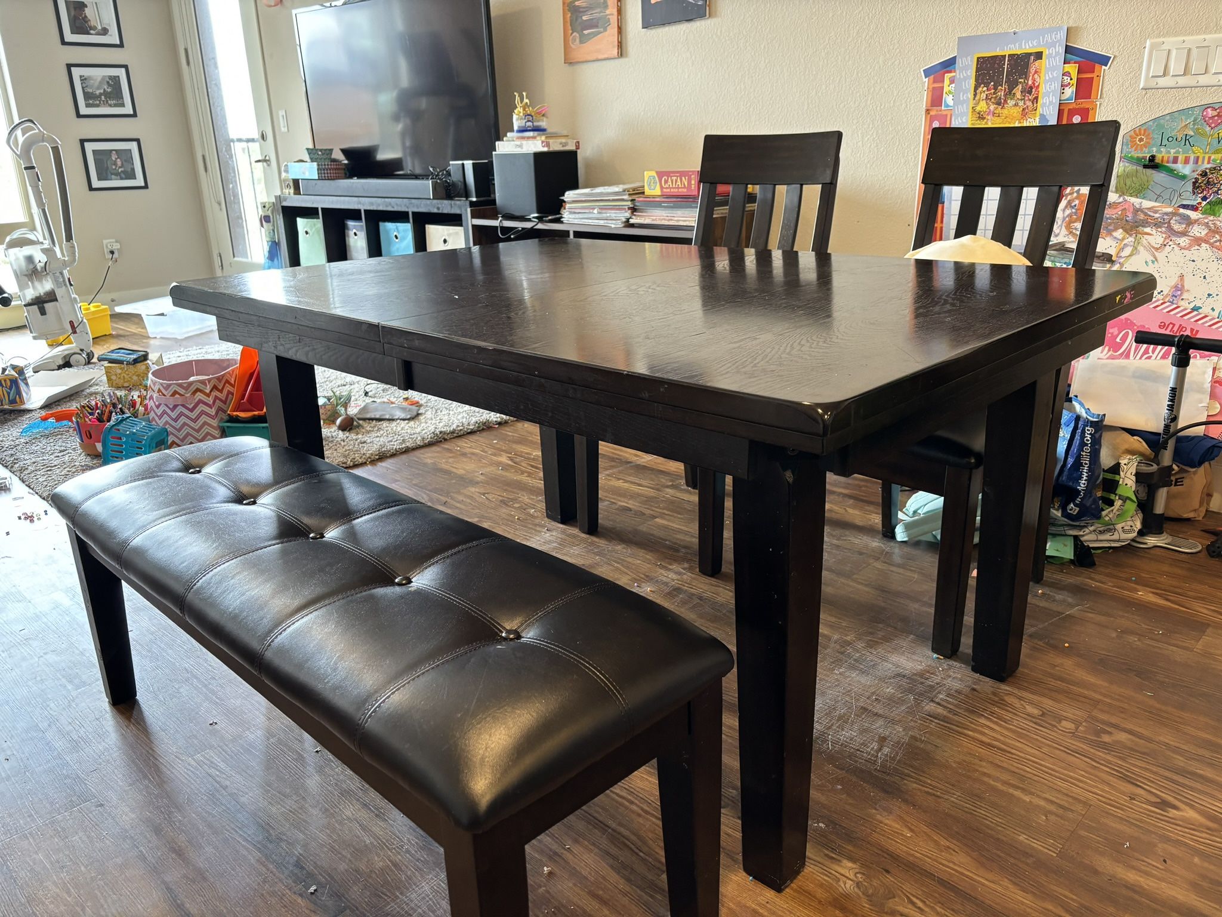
- How far away from the viewer does the blue reusable bag sit (feet)?
= 9
- What distance is there between the table top @ (692, 319) and the chevron patterned basket @ (191, 399) (feet)?
= 6
- Could you work out the distance between point (1196, 146) and the blue reusable bag @ (1079, 462) (feet)?
= 3
